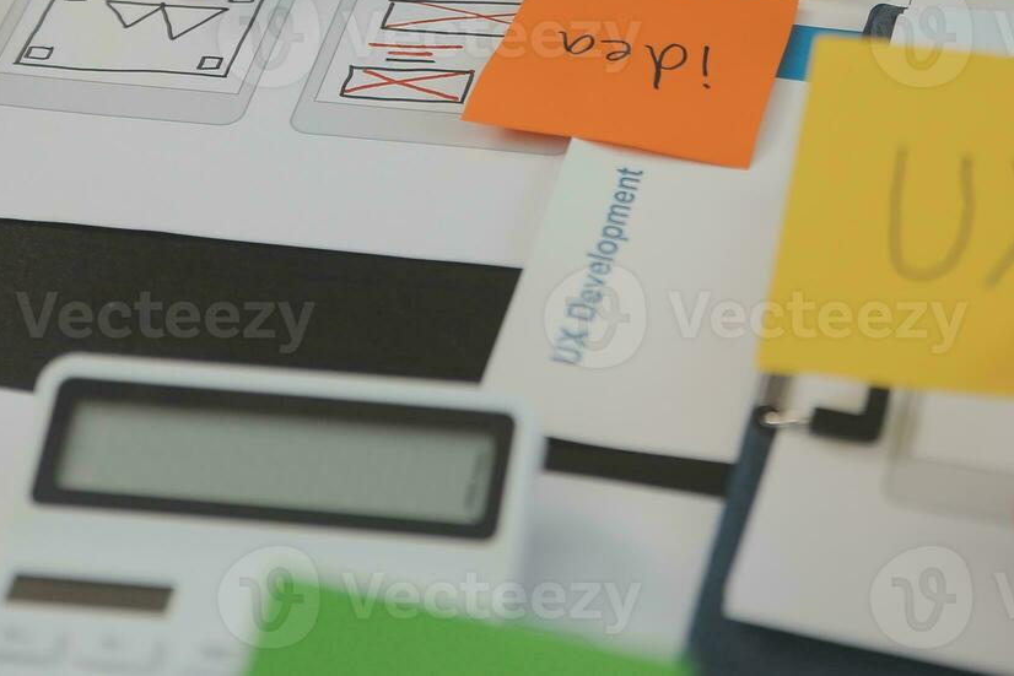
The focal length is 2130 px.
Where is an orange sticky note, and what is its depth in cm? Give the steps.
Location: (638, 64)
Edge pixels: (487, 64), (776, 64)
Span in the image = 776 - 487 = 289 px
Physical span ≈ 7.1 cm
Depth = focal length · physical span / span in the image = 2130 · 7.1 / 289 = 52.3 cm
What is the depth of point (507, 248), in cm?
49.4
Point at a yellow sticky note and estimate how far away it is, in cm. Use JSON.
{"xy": [965, 215], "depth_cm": 41.5}
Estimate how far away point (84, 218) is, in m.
0.51
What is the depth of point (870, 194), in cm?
41.9
